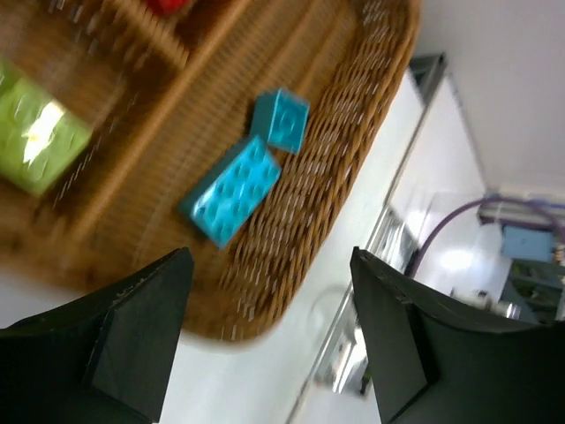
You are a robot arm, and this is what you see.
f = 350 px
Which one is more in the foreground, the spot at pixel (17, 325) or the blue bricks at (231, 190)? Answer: The spot at pixel (17, 325).
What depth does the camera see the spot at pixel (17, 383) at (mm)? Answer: Approx. 56 millimetres.
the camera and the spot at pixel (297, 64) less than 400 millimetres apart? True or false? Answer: True.
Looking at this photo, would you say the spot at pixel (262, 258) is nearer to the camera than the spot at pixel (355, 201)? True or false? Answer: True.
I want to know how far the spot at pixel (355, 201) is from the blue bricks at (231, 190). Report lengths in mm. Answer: Approx. 179 millimetres.
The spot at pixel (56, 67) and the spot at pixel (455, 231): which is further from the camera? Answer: The spot at pixel (455, 231).
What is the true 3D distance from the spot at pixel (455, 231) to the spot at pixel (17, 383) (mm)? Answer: Approx. 580 millimetres.
